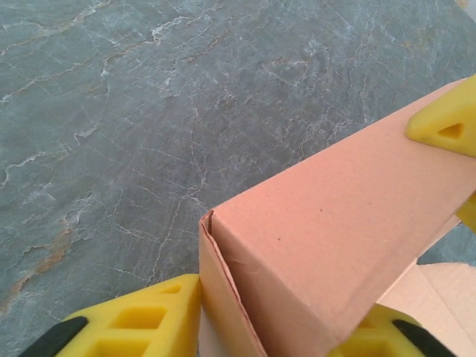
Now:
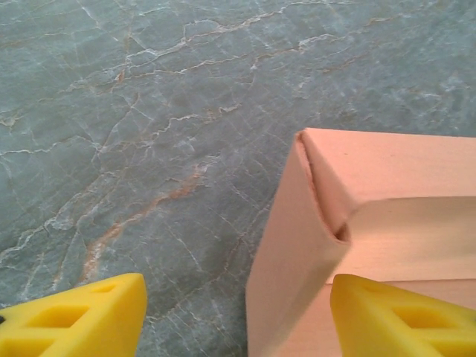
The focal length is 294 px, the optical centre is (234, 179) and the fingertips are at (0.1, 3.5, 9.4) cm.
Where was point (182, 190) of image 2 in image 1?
[53, 256]
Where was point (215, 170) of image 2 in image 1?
[91, 215]
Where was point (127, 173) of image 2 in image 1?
out of view
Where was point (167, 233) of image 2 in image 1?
[49, 321]
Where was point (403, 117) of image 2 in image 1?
[280, 91]
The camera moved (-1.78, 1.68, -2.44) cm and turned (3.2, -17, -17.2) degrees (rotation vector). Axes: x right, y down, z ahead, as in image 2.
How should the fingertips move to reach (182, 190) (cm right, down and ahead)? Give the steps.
In image 1: (53, 256)
Lens distortion: small
Without the rotation = (53, 256) rotated by (-3.2, 17, 17.2) degrees = (141, 224)
Shift in x = 141 - 182 = -41 px
Pixels from centre = 141 - 234 = -93 px
Depth = (focal length · move right - pixels from centre · move ahead) / shift = (294 · (-1.78) - (-93) · (-2.44)) / (-41) = (-523.32 - 226.92) / (-41) = -750.24 / (-41) = 18.3 cm
Right of the camera = (x - centre x) · depth / focal length = (182 - 234) · 18.3 / 294 = -3.2 cm
Down from the camera = (y - centre y) · depth / focal length = (190 - 179) · 18.3 / 294 = 0.7 cm
Offset = (right, down, depth) - fingertips = (-3.2, 0.7, 18.3) - (0.1, 3.5, 9.4) = (-3.3, -2.8, 8.9) cm
Is that point where the fingertips would close? no
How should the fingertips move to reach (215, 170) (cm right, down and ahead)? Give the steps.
In image 1: (91, 215)
Lens distortion: small
Without the rotation = (91, 215) rotated by (-3.2, 17, 17.2) degrees = (180, 200)
Shift in x = 180 - 215 = -35 px
Pixels from centre = 180 - 234 = -54 px
Depth = (focal length · move right - pixels from centre · move ahead) / shift = (294 · (-1.78) - (-54) · (-2.44)) / (-35) = (-523.32 - 131.76) / (-35) = -655.08 / (-35) = 18.7 cm
Right of the camera = (x - centre x) · depth / focal length = (215 - 234) · 18.7 / 294 = -1.2 cm
Down from the camera = (y - centre y) · depth / focal length = (170 - 179) · 18.7 / 294 = -0.6 cm
Offset = (right, down, depth) - fingertips = (-1.2, -0.6, 18.7) - (0.1, 3.5, 9.4) = (-1.3, -4.1, 9.3) cm
Is that point where the fingertips would close? no
